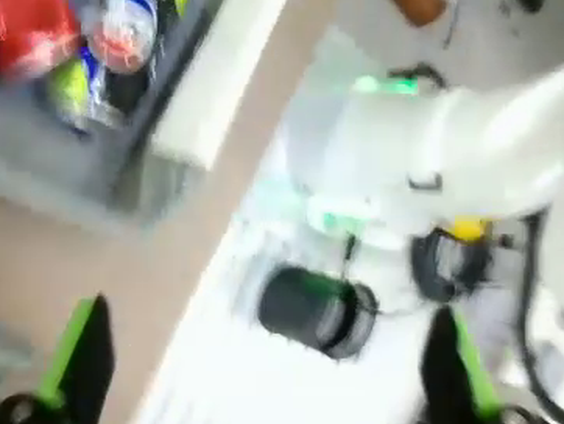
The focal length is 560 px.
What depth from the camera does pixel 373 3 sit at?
1608mm

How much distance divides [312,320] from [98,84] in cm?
33.3

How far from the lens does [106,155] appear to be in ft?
1.13

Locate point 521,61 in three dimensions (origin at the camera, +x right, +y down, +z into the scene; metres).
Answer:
(0.984, -0.605, 2.107)

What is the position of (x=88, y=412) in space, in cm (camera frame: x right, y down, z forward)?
(-4.2, 4.5, 11.4)

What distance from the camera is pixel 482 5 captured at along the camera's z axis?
1.95 meters

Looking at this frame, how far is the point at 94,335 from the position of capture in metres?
0.12

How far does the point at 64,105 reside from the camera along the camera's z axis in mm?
320

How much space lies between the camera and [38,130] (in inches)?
12.49

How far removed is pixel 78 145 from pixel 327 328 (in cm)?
31.9

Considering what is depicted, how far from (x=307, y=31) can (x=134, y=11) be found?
0.18m

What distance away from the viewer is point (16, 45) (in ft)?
0.95

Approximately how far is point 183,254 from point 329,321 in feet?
0.69

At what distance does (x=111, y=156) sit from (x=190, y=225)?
0.08 meters

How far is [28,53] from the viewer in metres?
0.30

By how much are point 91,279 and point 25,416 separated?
0.27m

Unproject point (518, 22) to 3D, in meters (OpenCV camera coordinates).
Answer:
(0.989, -0.774, 2.108)

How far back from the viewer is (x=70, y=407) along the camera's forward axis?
0.340 ft
